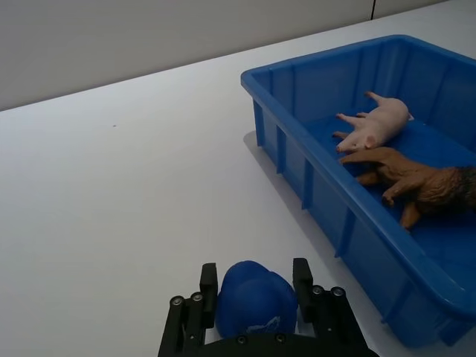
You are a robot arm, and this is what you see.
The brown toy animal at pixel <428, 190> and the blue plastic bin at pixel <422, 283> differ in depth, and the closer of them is the blue plastic bin.
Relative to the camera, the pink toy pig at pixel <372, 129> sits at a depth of 24 cm.
